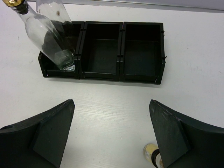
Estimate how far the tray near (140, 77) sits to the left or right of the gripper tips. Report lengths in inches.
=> Around 3.3 inches right.
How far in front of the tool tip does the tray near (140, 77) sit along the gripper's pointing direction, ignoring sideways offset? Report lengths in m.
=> Approx. 0.192 metres.
